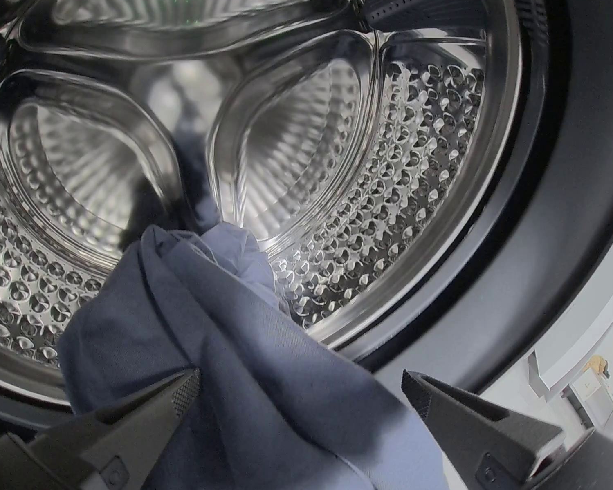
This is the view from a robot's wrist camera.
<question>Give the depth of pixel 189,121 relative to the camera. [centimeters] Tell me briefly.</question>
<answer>The camera is 18.6 cm from pixel 189,121.</answer>
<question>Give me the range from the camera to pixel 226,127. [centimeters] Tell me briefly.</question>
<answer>Approximately 20.7 cm.</answer>
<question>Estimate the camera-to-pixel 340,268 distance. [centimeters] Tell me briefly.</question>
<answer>About 28.9 cm from the camera.</answer>
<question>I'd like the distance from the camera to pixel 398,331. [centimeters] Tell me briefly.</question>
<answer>Roughly 11.9 cm from the viewpoint.</answer>
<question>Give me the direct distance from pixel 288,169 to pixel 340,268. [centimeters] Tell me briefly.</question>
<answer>About 15.9 cm apart.</answer>
